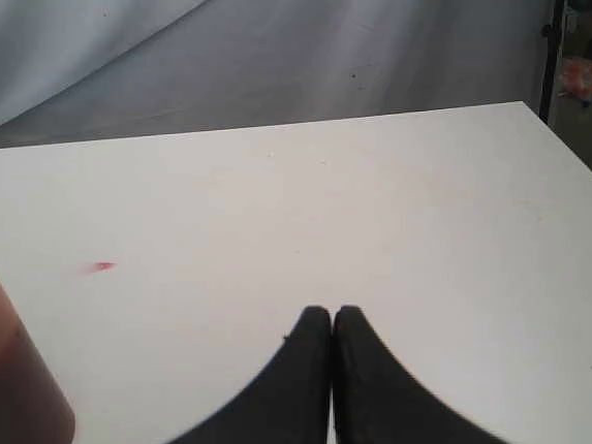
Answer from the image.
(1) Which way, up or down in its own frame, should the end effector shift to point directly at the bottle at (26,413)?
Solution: down
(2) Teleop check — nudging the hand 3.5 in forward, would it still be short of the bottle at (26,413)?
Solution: yes
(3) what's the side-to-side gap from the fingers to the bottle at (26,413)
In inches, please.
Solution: left 6.4 in
